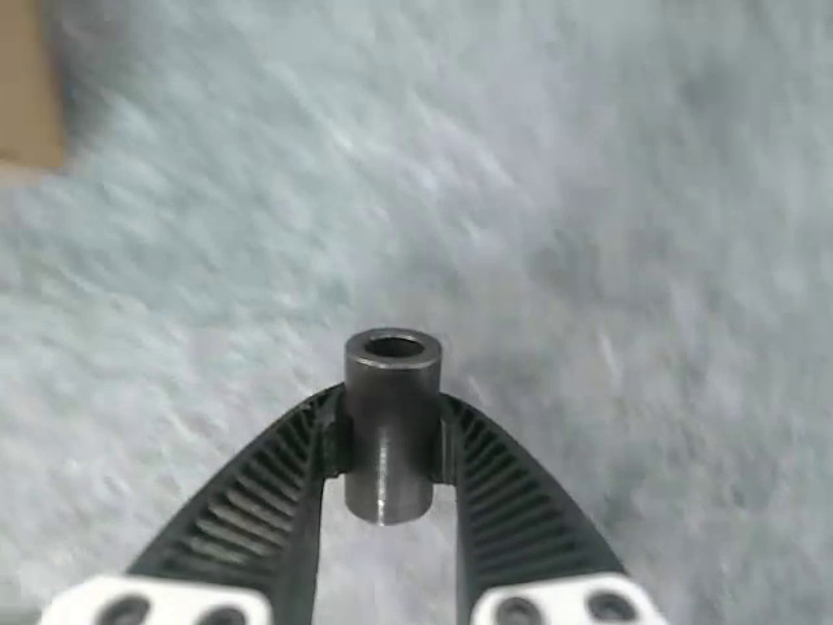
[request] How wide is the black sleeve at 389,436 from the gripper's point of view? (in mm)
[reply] 18 millimetres
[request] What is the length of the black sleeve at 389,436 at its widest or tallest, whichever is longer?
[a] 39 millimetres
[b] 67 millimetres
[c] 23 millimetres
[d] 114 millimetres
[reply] a
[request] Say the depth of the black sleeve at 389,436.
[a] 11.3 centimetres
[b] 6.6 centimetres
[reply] a
